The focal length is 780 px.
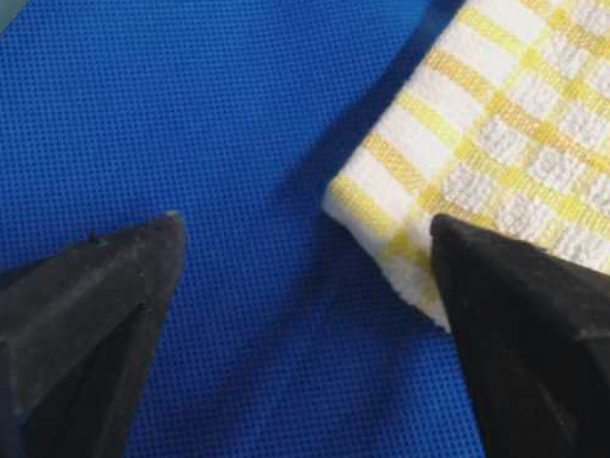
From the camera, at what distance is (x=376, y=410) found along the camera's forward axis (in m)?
0.165

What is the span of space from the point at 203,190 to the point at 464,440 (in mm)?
78

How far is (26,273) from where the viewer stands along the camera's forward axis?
0.118 m

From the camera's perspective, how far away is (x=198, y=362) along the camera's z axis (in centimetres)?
16.8

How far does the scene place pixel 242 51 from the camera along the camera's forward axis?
18.5 cm

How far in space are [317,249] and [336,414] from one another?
1.40 inches

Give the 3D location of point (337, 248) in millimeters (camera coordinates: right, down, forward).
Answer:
(7, 4, 174)

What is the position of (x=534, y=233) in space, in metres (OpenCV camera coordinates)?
(0.049, 0.001, 0.168)

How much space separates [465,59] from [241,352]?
83mm

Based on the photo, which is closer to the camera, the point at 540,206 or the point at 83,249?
the point at 83,249

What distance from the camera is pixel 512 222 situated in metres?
0.169

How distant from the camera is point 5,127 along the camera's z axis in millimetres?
179

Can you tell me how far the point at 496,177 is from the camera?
0.171 metres

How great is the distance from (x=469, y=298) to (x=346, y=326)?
38 mm

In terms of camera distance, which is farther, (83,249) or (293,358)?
(293,358)

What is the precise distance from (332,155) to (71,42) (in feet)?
0.223

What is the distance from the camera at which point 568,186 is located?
17.1 centimetres

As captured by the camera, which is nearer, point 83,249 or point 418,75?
point 83,249

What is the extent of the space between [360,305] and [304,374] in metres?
0.019

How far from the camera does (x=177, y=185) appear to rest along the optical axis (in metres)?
0.177

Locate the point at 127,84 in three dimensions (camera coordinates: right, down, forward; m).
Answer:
(-0.042, -0.034, 0.182)
